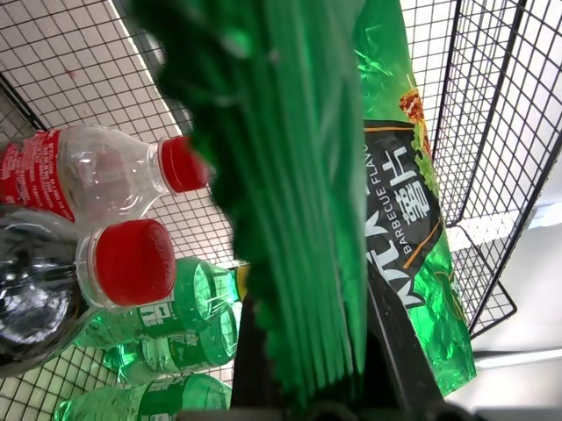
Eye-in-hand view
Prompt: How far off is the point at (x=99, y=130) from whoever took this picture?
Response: 196 mm

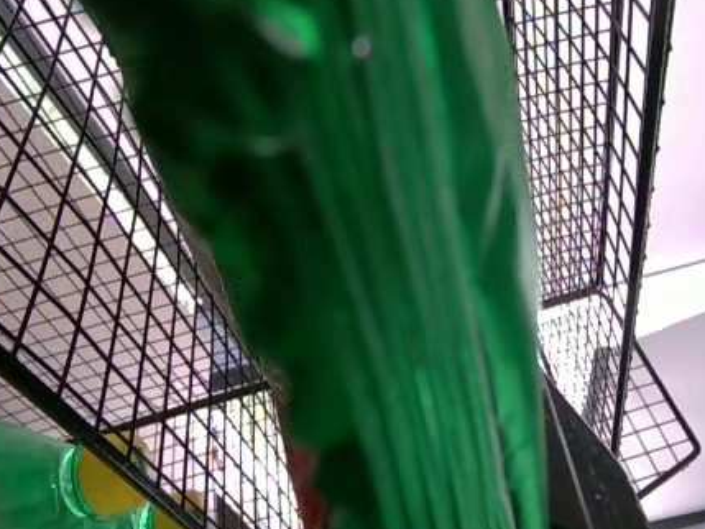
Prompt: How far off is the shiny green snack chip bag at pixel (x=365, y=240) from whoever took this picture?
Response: 49 mm

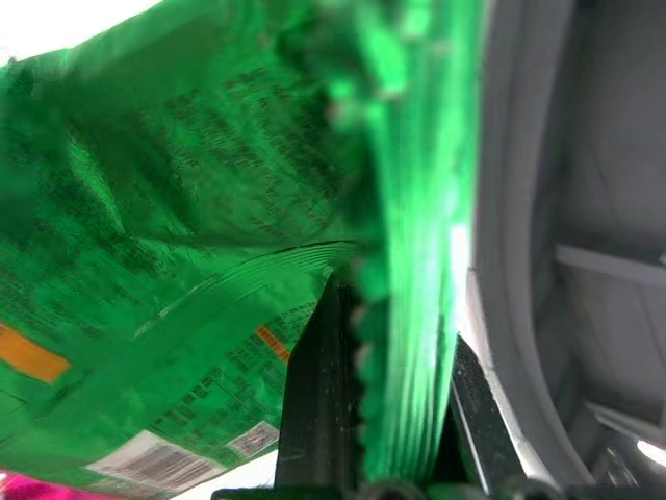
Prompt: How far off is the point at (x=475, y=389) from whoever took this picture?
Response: 67 mm

